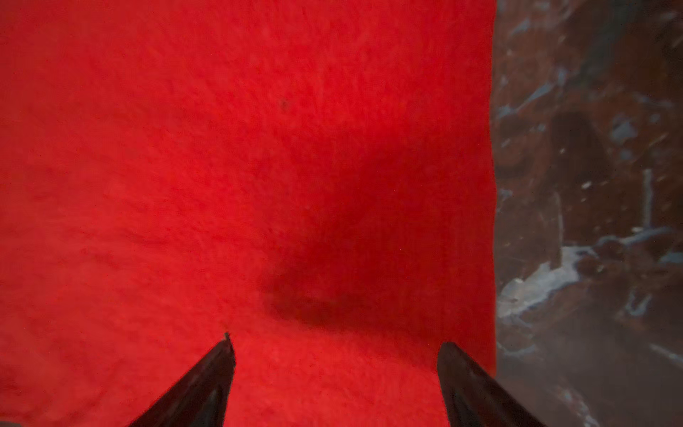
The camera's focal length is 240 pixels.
Q1. I need to know which of point 99,286 and point 422,98 is farther from the camera.
A1. Point 99,286.

Q2. What's the distance from my viewpoint to point 472,150?
A2. 9.4cm.

Q3. Is the separation between point 552,98 and the camera under 3.8cm? Answer yes or no.
A3. No.

